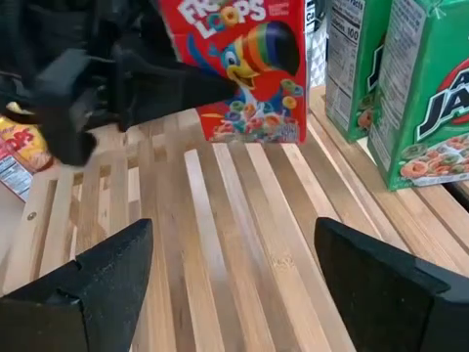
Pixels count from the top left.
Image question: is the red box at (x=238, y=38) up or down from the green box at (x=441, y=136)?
up
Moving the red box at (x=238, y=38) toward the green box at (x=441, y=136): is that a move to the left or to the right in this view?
right
